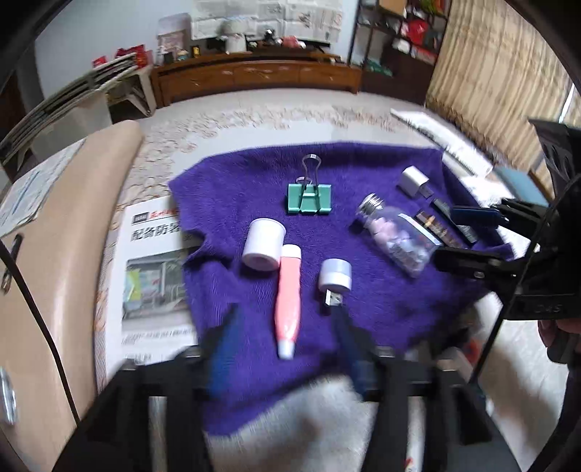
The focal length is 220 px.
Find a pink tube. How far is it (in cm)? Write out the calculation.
Position in the image: (287, 310)
Edges: (275, 301), (299, 302)
Size in the image = √((299 - 275)² + (302 - 301)²) = 24 px
Real size ≈ 1.6 cm
Depth = focal length × real size / size in the image = 220 × 1.6 / 24 = 14.7 cm
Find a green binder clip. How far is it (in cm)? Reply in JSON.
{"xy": [309, 199], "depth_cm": 20.7}
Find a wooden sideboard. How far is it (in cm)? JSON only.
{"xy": [200, 76], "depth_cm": 126.6}
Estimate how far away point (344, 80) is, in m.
1.573
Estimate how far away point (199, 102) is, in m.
1.363
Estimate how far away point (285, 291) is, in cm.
15.3
